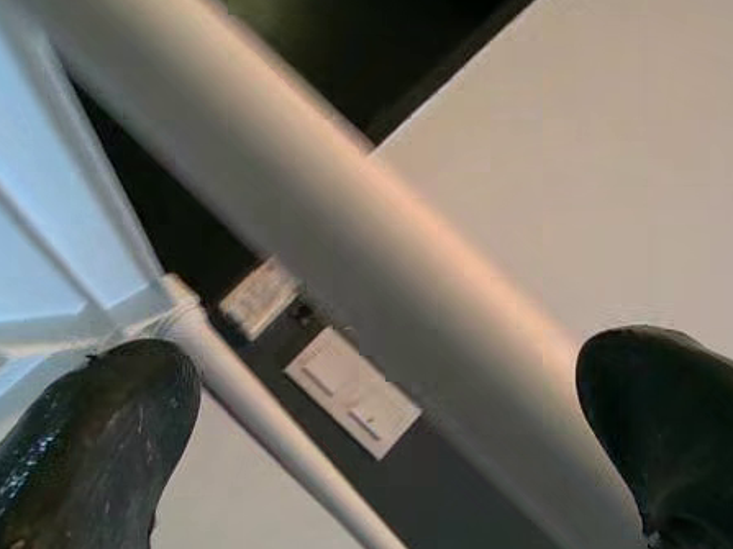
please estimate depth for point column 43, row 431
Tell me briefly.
From where the picture was taken, point column 43, row 431 is about 2.6 inches away.

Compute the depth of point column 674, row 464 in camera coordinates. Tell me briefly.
The camera sees point column 674, row 464 at a depth of 3.1 inches.

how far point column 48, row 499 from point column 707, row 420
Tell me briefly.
The distance from point column 48, row 499 to point column 707, row 420 is 2.7 inches.

